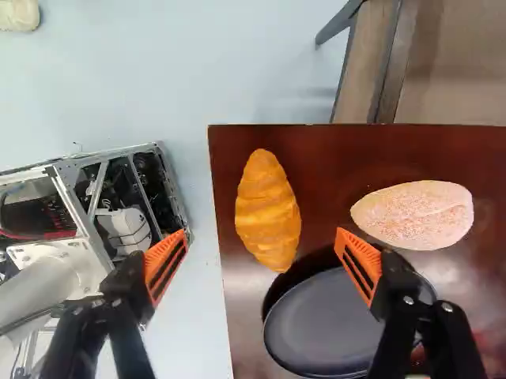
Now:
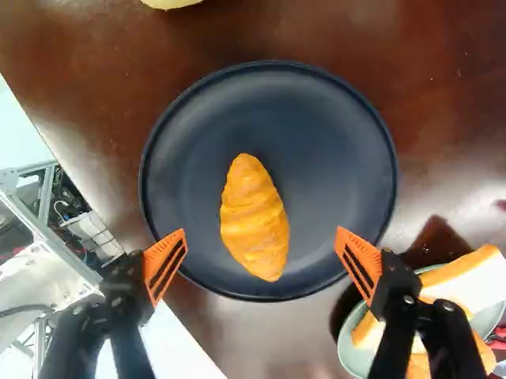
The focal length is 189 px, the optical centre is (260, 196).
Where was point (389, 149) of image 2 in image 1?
hidden
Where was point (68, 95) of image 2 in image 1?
hidden
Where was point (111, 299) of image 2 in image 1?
on the gripper
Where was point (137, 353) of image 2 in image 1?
on the gripper
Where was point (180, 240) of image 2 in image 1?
on the gripper
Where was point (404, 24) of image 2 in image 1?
[472, 260]
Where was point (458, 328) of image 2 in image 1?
on the gripper
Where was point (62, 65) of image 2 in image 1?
hidden
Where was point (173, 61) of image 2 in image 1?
hidden
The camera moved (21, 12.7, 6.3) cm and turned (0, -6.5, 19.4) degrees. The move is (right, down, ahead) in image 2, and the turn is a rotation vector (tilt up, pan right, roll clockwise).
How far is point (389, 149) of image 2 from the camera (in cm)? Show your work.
Match in image 1: hidden, so can't triangulate
Depth by eye ≈ 17.4 cm
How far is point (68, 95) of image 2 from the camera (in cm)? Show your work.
Match in image 1: hidden, so can't triangulate
Depth by eye ≈ 16.3 cm
